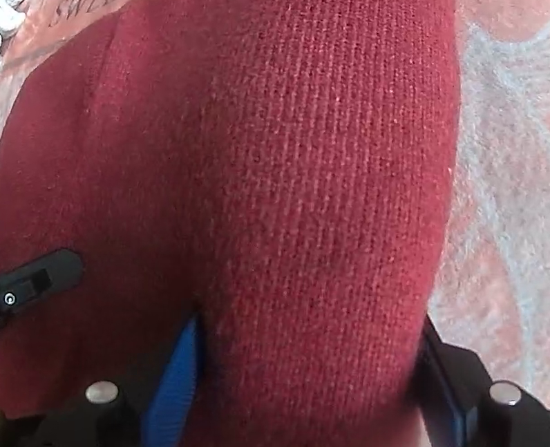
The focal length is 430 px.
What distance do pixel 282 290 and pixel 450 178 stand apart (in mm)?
52

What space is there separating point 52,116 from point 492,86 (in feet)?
0.641

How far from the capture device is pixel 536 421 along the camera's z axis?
0.201 feet

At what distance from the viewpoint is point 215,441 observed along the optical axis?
0.103m

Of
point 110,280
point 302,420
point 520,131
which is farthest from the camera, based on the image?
point 110,280

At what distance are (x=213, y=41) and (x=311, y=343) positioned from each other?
0.348 ft

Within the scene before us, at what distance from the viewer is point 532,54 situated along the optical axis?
12.5 cm

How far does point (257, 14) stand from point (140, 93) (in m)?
0.067

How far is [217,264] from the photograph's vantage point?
10.5cm

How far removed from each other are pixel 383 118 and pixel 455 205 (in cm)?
5.5

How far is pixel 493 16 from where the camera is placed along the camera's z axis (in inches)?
5.29

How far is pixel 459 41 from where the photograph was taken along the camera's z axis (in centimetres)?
14.1

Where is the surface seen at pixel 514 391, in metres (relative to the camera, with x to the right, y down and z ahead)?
(0.047, 0.034, 0.070)

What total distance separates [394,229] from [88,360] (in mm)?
138

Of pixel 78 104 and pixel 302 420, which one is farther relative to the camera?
pixel 78 104

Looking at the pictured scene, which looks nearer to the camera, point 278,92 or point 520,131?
point 278,92

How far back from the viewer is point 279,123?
0.330 ft

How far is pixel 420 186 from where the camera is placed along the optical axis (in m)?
0.097

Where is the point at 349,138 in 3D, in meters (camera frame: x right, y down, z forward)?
(0.017, -0.020, 0.097)

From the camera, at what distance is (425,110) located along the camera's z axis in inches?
3.94

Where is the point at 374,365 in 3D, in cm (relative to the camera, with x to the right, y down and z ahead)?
(2.2, 3.2, 9.1)

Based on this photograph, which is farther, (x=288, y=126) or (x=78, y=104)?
(x=78, y=104)

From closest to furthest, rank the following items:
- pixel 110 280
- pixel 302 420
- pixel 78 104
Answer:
pixel 302 420
pixel 110 280
pixel 78 104
